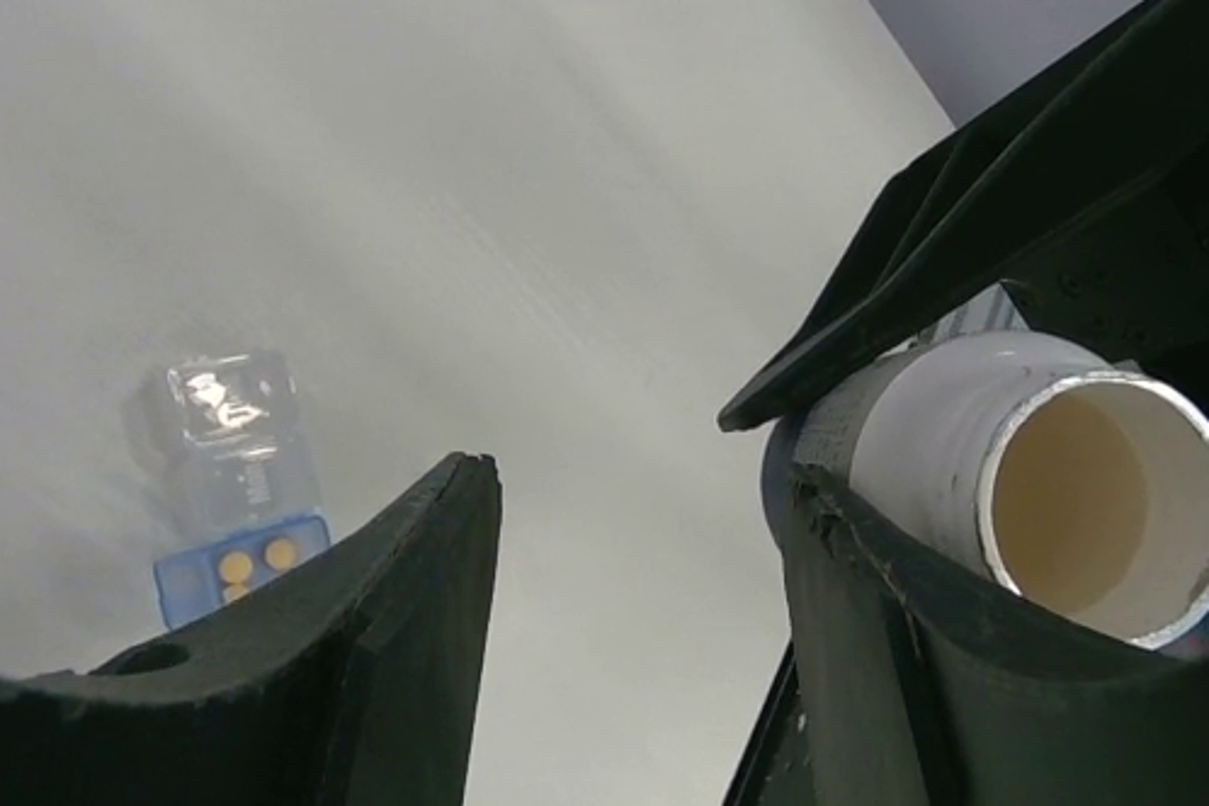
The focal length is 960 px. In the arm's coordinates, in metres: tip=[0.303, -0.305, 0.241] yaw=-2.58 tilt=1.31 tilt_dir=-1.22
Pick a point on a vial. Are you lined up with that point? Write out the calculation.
Vial: pixel (234, 464)
Going straight down, the gripper lands at: (222, 603)
Error right in the picture ≈ -0.009 m
Error up in the picture ≈ 0.040 m
Picture right, in the arm's axes = (cos(yaw), sin(yaw)) = (cos(-2.58), sin(-2.58)) = (-0.846, -0.533)
Picture up, in the arm's axes = (-sin(yaw), cos(yaw)) = (0.533, -0.846)
Move = error right × picture right + error up × picture up = -0.009 × (-0.846, -0.533) + 0.040 × (0.533, -0.846) = (0.029, -0.029) m
Target = tip + move = (0.303, -0.305) + (0.029, -0.029) = (0.332, -0.334) m
Length of the move = √(0.029² + (-0.029)²) = 0.041 m
Lined up (within 0.02 m)? 0.041 ≥ 0.02, so no
